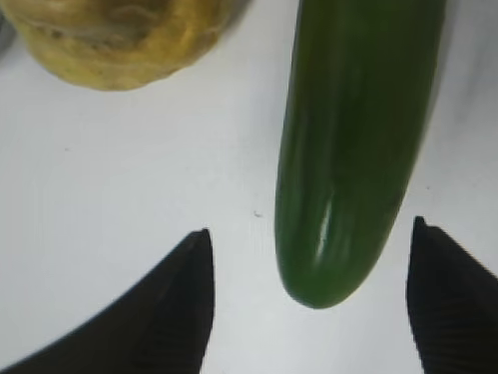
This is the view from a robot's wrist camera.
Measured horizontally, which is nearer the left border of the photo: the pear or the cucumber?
the pear
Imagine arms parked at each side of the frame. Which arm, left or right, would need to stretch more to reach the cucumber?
left
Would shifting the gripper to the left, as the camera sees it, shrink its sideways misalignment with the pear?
yes
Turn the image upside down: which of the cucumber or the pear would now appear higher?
the cucumber
